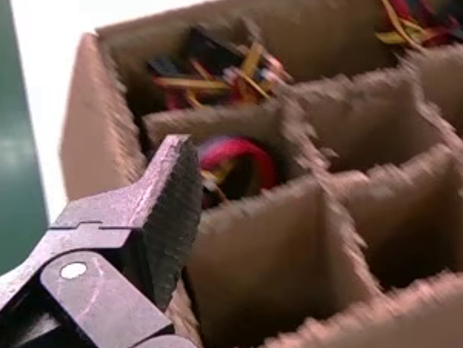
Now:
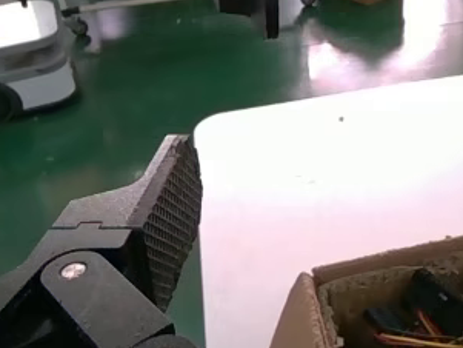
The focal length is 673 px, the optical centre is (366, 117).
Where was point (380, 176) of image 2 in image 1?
out of view
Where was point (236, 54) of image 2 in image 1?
out of view
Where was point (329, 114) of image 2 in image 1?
out of view
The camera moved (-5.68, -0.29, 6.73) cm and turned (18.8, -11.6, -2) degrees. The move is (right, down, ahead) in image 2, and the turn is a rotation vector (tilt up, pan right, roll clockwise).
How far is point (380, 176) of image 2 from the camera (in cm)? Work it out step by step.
Match in image 1: out of view, so can't triangulate
Estimated depth ≈ 93.7 cm
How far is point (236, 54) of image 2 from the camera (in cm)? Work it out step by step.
Match in image 1: out of view, so can't triangulate
Estimated depth ≈ 284.2 cm
